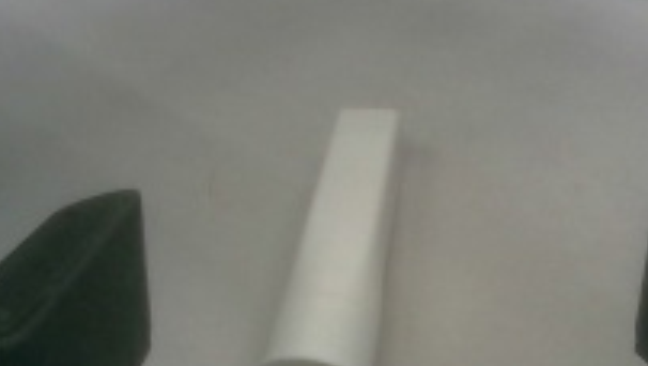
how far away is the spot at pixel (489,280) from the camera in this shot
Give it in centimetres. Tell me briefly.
The z-distance from the camera to the spot at pixel (489,280) is 18.2 centimeters.
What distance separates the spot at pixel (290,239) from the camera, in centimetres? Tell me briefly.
The spot at pixel (290,239) is at a depth of 20.1 centimeters.
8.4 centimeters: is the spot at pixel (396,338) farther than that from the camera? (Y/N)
Y
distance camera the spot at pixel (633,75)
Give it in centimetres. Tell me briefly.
The camera is separated from the spot at pixel (633,75) by 23.3 centimeters.
